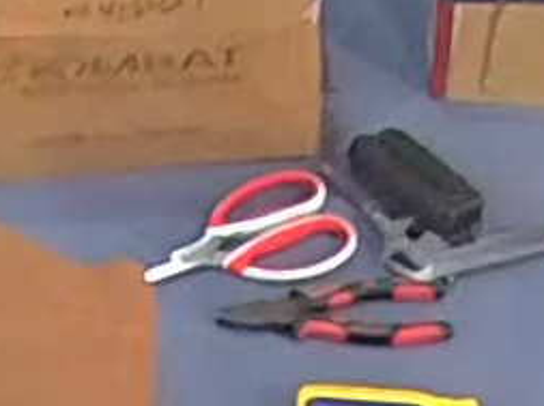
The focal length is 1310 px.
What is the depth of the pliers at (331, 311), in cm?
86.9
